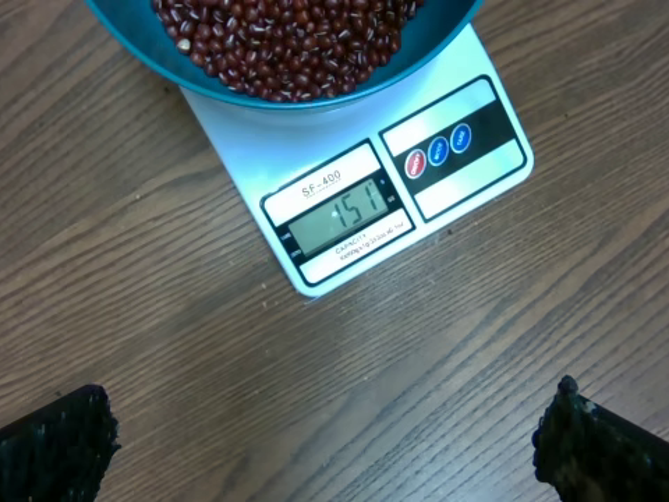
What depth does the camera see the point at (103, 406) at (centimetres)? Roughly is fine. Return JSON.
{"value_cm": 9}

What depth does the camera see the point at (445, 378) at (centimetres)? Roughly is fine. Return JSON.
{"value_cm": 27}

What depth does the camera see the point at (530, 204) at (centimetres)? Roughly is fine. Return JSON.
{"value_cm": 27}

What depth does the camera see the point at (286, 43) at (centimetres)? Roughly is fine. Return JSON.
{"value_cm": 20}

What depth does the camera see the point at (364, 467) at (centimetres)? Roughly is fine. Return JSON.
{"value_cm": 26}

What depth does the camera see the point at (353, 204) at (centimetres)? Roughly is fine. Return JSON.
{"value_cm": 24}

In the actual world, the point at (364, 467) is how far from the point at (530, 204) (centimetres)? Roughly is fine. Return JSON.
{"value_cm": 18}

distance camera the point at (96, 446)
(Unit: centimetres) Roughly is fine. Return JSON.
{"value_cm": 9}

